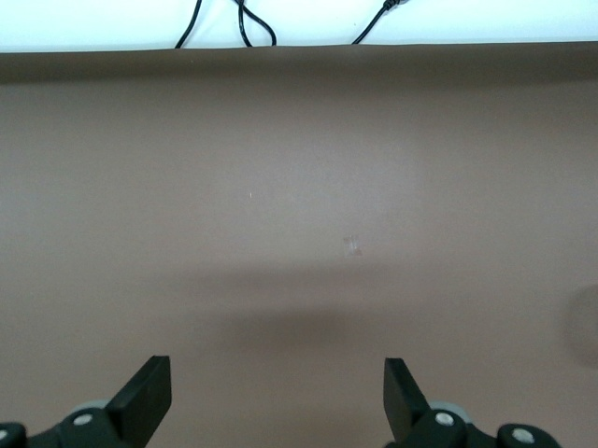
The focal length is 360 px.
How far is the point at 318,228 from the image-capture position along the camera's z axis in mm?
509

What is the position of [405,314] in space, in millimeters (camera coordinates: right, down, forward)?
(145, 121, 508)

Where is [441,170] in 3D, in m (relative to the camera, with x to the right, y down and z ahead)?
(0.196, -0.081, 0.506)

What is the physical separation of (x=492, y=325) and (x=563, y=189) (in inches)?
8.45

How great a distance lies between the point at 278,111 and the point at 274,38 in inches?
4.10

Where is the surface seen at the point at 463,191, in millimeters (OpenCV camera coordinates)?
(227, -51, 506)

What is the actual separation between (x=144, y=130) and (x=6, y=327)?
0.35 metres

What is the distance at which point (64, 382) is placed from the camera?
1.692 ft

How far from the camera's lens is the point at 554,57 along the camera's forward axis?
0.50 meters

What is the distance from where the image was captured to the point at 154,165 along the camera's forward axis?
0.51 meters

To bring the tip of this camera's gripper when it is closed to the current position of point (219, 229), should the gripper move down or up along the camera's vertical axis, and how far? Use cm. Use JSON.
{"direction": "up", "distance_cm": 6.1}

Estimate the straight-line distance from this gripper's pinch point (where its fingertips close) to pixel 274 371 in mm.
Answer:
376

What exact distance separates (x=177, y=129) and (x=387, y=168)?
0.30m

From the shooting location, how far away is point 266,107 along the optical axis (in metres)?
0.51

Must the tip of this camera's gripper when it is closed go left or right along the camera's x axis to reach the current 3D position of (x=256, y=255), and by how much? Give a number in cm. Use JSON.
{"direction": "left", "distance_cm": 5.4}

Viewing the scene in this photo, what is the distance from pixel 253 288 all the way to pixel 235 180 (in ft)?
0.51

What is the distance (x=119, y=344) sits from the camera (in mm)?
514

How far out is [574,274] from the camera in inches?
19.86

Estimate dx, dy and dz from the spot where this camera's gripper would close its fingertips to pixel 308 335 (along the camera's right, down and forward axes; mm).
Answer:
(20, 89, 346)

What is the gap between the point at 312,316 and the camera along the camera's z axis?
510mm

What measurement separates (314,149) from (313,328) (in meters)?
0.25

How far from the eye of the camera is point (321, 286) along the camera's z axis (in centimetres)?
50.9
